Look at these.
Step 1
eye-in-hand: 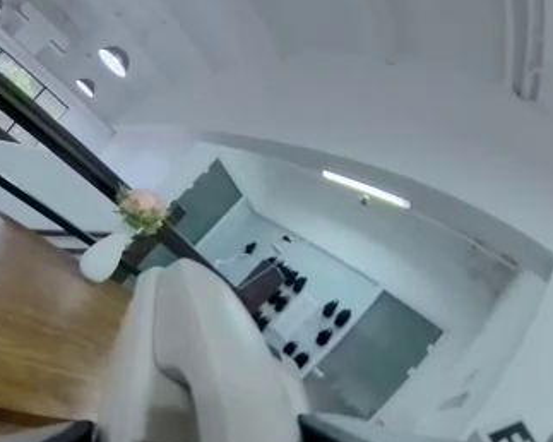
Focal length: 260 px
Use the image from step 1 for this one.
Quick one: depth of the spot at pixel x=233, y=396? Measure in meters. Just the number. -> 0.07
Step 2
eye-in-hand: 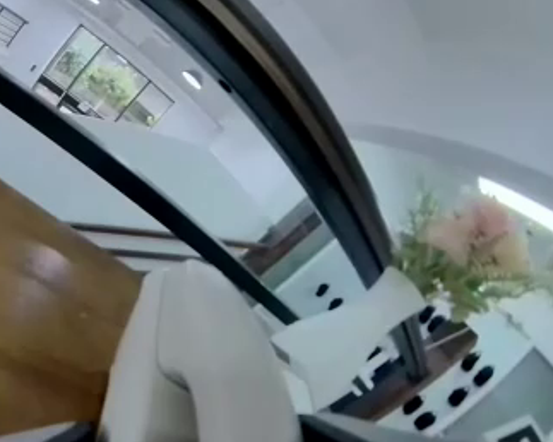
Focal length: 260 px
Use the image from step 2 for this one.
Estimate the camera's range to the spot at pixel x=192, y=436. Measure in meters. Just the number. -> 0.07
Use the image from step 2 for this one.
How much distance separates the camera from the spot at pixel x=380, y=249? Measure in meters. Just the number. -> 0.58
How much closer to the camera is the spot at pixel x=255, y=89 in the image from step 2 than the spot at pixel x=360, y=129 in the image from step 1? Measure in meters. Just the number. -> 1.74
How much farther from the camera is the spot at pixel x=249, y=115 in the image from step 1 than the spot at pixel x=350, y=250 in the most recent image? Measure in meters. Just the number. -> 2.37
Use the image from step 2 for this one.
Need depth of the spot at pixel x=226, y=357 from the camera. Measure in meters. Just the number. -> 0.08
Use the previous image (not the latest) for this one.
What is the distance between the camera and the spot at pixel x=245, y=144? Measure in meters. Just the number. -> 3.11
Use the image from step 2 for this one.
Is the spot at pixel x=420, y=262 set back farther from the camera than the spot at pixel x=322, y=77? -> No.
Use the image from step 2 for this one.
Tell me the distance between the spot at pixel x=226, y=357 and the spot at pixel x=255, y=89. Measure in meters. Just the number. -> 0.36
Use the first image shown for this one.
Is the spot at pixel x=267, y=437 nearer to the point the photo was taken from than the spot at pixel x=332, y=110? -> Yes.
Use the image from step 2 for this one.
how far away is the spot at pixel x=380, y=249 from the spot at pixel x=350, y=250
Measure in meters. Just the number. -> 0.07
